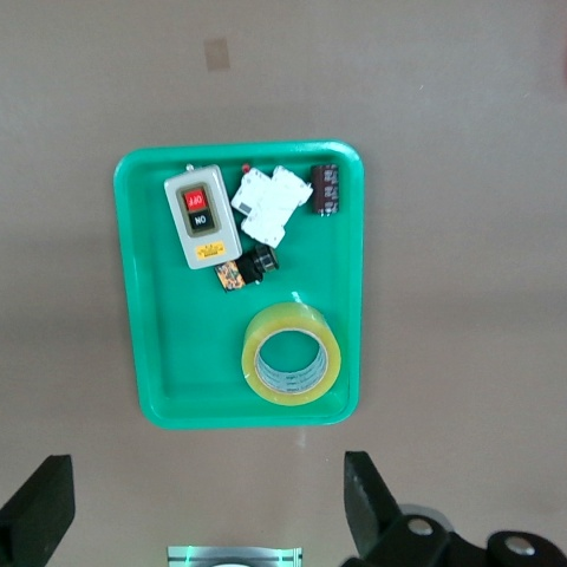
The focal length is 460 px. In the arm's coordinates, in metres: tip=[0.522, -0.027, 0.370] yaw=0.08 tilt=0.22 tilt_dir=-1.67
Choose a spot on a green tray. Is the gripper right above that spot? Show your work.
Green tray: at (190, 324)
Going straight down, the gripper lands at: (241, 252)
Error right in the picture ~ -0.065 m
Error up in the picture ~ -0.096 m
Picture right, in the arm's axes = (cos(yaw), sin(yaw)) = (cos(0.08), sin(0.08)) = (0.997, 0.080)
Picture up, in the arm's axes = (-sin(yaw), cos(yaw)) = (-0.080, 0.997)
Move = error right * picture right + error up * picture up = -0.065 * (0.997, 0.080) + (-0.096) * (-0.080, 0.997) = (-0.057, -0.101) m
Goal = tip + move = (0.522, -0.027) + (-0.057, -0.101) = (0.465, -0.128) m
Length of the move = sqrt((-0.057)**2 + (-0.101)**2) = 0.116 m
Lined up (within 0.02 m)? 0.116 >= 0.02, so no
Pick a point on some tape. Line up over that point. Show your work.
Tape: at (298, 386)
Going straight down, the gripper lands at: (241, 252)
Error right in the picture ~ 0.062 m
Error up in the picture ~ -0.161 m
Picture right, in the arm's axes = (cos(yaw), sin(yaw)) = (cos(0.08), sin(0.08)) = (0.997, 0.080)
Picture up, in the arm's axes = (-sin(yaw), cos(yaw)) = (-0.080, 0.997)
Move = error right * picture right + error up * picture up = 0.062 * (0.997, 0.080) + (-0.161) * (-0.080, 0.997) = (0.075, -0.156) m
Goal = tip + move = (0.522, -0.027) + (0.075, -0.156) = (0.597, -0.183) m
Length of the move = sqrt(0.075**2 + (-0.156)**2) = 0.173 m
Already lined up (within 0.02 m)? 0.173 >= 0.02, so no
